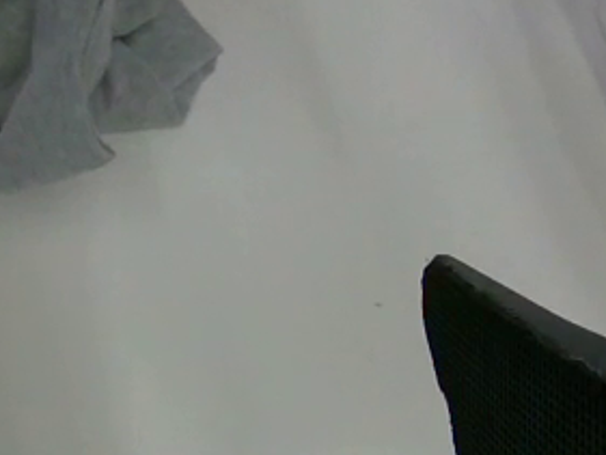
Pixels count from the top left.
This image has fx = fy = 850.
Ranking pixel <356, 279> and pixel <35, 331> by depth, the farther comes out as pixel <356, 279>.
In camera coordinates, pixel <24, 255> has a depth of 47.9 cm.
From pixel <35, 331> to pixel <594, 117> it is 44.5 cm.
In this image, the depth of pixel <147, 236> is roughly 50.9 cm.
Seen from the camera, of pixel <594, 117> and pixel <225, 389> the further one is pixel <594, 117>.
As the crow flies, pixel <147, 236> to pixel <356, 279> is 13.4 cm.
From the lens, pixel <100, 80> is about 48.5 cm away.
